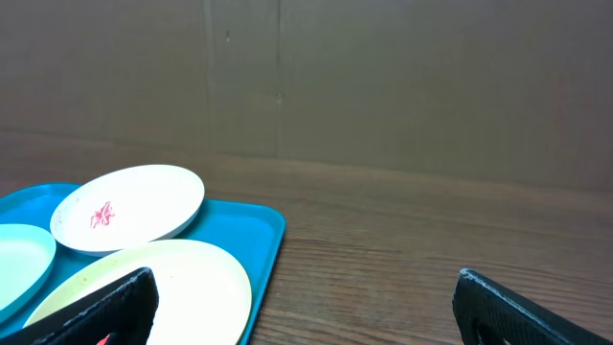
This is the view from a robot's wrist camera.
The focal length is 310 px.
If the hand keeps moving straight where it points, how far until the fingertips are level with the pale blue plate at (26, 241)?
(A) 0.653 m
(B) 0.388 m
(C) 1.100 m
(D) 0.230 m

(D)

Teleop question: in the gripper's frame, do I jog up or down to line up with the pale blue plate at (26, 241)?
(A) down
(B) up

(A)

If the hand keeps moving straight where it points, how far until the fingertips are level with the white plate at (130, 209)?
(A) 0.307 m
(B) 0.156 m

(A)

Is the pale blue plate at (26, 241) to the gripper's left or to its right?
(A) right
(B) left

(B)

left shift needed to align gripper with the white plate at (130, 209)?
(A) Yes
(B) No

(A)

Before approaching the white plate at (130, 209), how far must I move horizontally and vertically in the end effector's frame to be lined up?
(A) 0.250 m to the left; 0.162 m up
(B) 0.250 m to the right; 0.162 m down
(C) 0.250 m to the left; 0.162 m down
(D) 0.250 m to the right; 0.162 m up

(C)

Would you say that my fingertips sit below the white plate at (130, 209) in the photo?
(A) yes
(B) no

(A)

